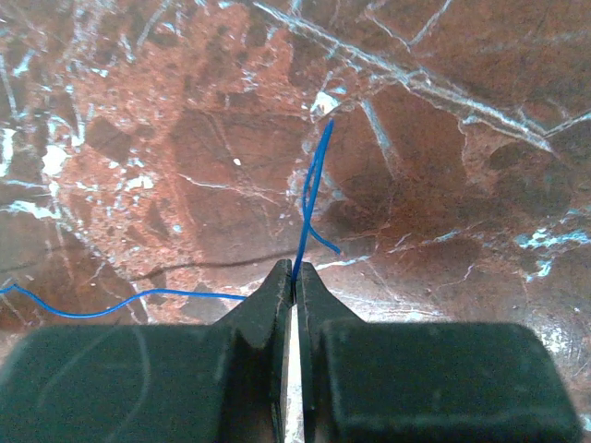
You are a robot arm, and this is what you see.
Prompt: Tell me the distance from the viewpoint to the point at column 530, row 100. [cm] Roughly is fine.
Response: approx. 14 centimeters

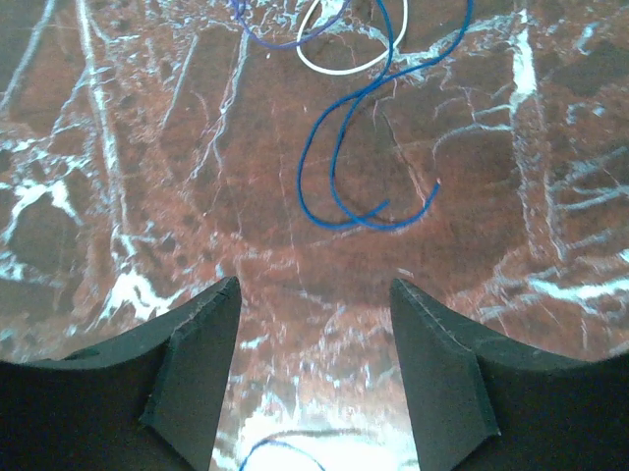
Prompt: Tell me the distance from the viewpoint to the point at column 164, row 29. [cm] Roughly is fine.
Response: approx. 27 centimeters

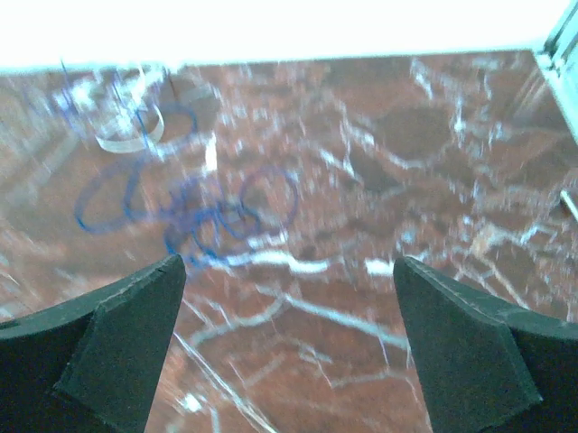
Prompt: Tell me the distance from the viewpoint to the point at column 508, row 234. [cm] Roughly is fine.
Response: approx. 31 centimeters

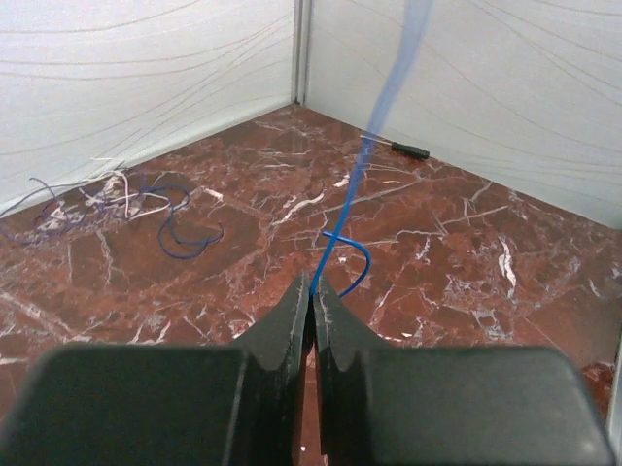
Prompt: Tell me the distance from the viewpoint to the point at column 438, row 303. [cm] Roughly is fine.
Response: approx. 45 centimeters

